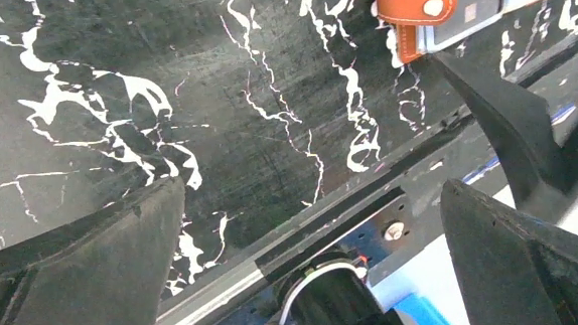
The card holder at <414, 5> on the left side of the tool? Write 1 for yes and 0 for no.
0

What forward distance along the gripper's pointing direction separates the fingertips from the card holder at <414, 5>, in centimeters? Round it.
10

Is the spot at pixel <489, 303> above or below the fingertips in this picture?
below

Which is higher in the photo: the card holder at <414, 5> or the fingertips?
the card holder at <414, 5>

